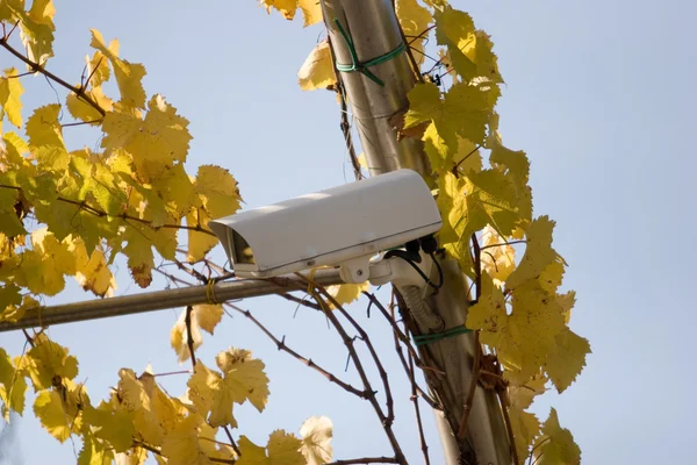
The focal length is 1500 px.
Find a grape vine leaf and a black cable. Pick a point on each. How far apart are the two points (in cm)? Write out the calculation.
Grape vine leaf: pixel (213, 207), depth ~ 268.7 cm
Black cable: pixel (416, 266), depth ~ 247.4 cm
Offset in the image plane ~ 36.8 cm
Depth offset = 268.7 - 247.4 = 21.3 cm
Straight-line distance = sqrt(offset in the image plane**2 + depth offset**2) = sqrt(36.8**2 + 21.3**2) = 42.5 cm
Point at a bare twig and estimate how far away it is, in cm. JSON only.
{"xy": [476, 343], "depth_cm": 251.7}
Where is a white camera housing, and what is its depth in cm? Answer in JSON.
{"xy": [330, 228], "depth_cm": 230.9}
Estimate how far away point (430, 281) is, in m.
2.535
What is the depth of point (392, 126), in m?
2.614
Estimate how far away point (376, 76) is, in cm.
260.4
